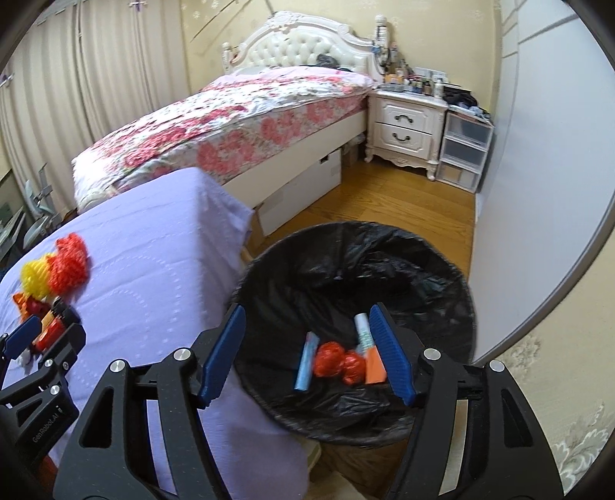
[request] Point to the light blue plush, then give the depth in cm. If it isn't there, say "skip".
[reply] skip
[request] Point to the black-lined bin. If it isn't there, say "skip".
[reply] (x=423, y=269)
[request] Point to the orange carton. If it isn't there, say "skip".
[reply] (x=374, y=365)
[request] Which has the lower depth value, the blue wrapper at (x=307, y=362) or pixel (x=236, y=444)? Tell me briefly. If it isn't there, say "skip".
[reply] Pixel (x=236, y=444) is in front.
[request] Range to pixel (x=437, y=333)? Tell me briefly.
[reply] 23.3 cm.
